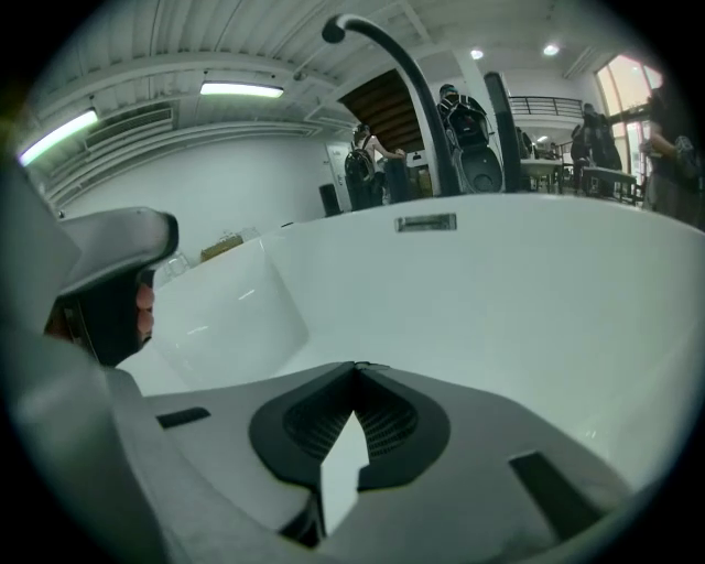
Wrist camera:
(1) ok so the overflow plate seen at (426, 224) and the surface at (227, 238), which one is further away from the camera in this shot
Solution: surface at (227, 238)
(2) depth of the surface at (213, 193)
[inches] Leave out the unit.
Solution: 84.6
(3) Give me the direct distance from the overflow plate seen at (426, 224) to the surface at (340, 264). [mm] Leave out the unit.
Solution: 251
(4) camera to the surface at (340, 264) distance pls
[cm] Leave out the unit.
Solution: 45.0
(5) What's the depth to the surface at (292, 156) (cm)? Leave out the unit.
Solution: 316.6
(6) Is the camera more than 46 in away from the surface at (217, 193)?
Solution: yes
